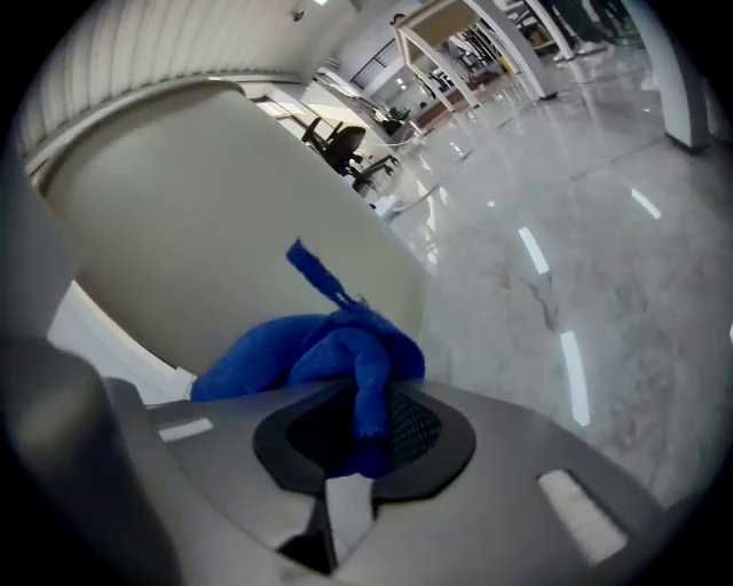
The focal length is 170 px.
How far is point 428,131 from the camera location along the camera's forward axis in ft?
4.080

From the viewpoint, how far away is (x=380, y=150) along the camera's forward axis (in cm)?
226.8

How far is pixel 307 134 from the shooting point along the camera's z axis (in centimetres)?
86.1

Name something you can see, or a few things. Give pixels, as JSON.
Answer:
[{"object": "blue cloth", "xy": [309, 348]}]

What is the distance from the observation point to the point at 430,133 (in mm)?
1193

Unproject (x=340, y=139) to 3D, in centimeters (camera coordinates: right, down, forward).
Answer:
(-20.0, -100.2, 94.3)

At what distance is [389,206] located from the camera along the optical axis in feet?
1.579

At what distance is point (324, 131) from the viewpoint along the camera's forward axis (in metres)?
2.237

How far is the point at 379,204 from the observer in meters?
0.572

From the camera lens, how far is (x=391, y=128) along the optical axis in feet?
10.053
